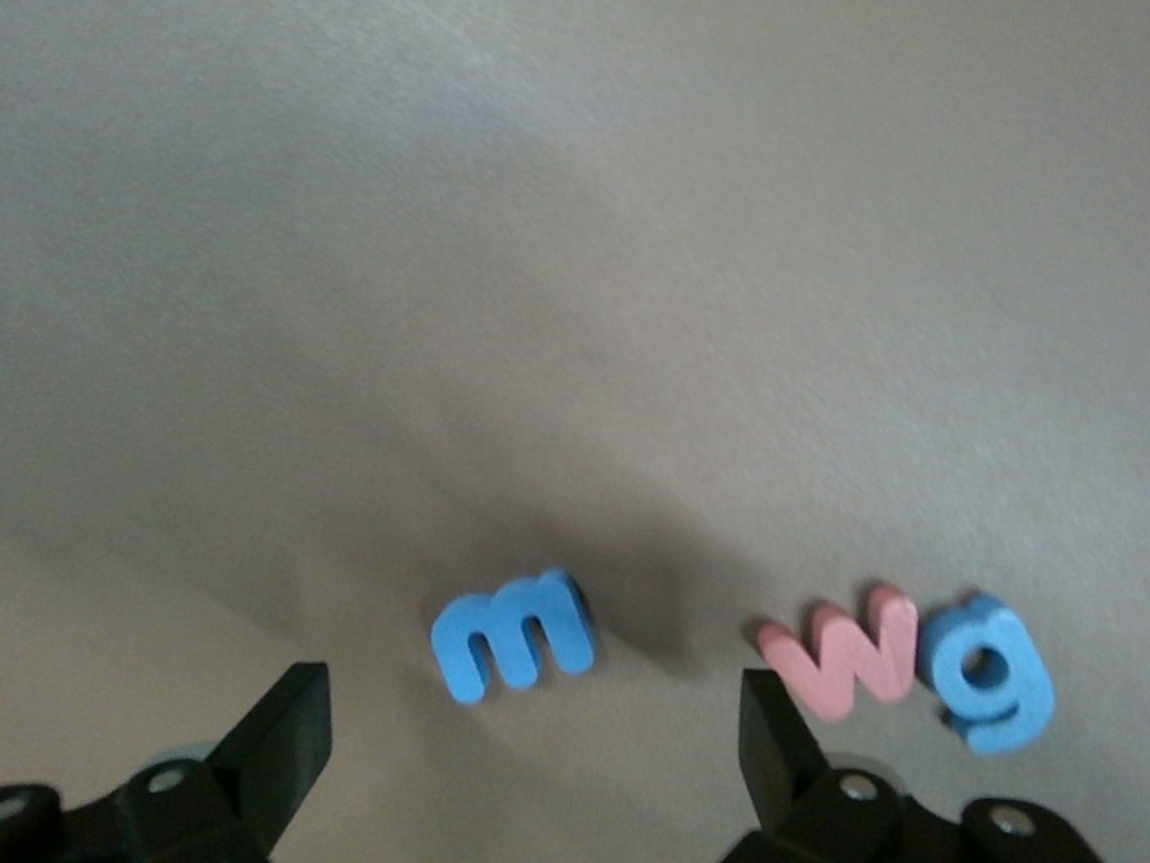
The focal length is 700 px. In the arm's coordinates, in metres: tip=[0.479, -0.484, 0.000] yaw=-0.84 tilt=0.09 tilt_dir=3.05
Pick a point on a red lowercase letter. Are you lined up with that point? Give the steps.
Red lowercase letter: at (841, 651)
Spot straight below the gripper: (540, 686)
Error right in the picture ≈ 0.071 m
Error up in the picture ≈ 0.013 m
Picture right, in the arm's axes = (cos(yaw), sin(yaw)) = (cos(-0.84), sin(-0.84)) = (0.667, -0.745)
Picture up, in the arm's axes = (-sin(yaw), cos(yaw)) = (0.745, 0.667)
Move = error right × picture right + error up × picture up = 0.071 × (0.667, -0.745) + 0.013 × (0.745, 0.667) = (0.057, -0.044) m
Goal = tip + move = (0.479, -0.484) + (0.057, -0.044) = (0.536, -0.528) m
Length of the move = √(0.057² + (-0.044)²) = 0.072 m
Lined up (within 0.02 m)? 0.072 ≥ 0.02, so no
